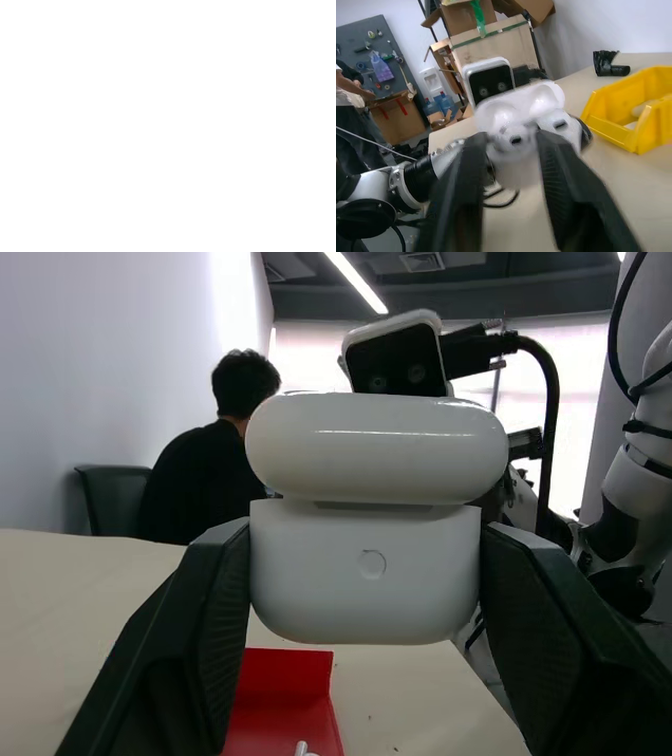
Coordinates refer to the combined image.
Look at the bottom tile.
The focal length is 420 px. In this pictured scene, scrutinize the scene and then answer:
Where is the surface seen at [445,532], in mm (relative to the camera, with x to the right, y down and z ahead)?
(23, 6, 87)

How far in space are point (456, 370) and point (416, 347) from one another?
0.081 ft

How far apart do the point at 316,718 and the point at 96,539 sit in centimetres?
63.0

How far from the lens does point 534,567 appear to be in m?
0.070

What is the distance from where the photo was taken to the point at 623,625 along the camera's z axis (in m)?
0.060

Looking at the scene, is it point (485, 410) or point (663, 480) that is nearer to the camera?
point (485, 410)

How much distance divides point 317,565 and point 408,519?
2.1 cm

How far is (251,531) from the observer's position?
0.300 ft

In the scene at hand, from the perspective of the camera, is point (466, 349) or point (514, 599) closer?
point (514, 599)

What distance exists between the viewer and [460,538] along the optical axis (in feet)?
0.284

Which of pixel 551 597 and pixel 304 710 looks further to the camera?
pixel 304 710

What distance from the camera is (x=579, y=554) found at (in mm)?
346

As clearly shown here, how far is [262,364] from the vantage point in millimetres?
1039

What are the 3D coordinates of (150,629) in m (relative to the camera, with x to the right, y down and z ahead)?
(-0.028, 0.019, 0.061)

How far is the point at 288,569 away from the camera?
3.44 inches

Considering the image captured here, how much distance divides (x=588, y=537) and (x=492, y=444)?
0.324 metres

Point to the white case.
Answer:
(367, 527)

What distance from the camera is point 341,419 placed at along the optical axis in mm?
80
